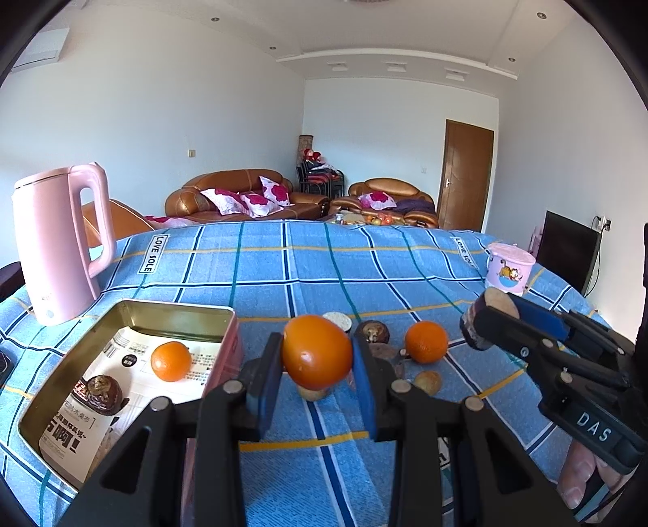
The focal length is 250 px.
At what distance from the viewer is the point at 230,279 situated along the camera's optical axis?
13.55 inches

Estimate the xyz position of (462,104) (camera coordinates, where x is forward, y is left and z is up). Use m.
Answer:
(2.898, -2.471, 2.931)

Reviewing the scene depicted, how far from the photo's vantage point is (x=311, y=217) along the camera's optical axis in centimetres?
308.9

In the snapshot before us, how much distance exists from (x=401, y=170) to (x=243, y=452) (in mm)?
4368

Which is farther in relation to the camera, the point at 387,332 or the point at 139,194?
the point at 139,194

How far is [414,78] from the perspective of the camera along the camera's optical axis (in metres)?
2.976

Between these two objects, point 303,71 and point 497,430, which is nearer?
point 497,430

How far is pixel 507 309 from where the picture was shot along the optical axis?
0.122 m

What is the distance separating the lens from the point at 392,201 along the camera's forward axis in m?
3.302

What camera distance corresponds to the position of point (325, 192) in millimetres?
3813

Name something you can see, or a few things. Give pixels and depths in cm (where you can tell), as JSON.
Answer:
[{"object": "pink kettle", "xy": [61, 251]}, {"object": "tablecloth", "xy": [324, 264], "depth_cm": 39.3}, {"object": "dark brown fruit", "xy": [101, 395]}, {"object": "open tin box", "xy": [177, 308], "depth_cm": 21.7}]

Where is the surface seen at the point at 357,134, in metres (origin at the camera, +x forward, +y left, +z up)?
(3.795, -0.710, 2.507)

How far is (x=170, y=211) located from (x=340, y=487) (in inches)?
100.86

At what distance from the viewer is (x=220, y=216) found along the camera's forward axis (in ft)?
6.650

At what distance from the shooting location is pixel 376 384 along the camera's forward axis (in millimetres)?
79

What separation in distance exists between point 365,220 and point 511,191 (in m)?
2.687

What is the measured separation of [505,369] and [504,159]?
14.144 feet

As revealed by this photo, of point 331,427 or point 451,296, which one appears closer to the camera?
point 331,427
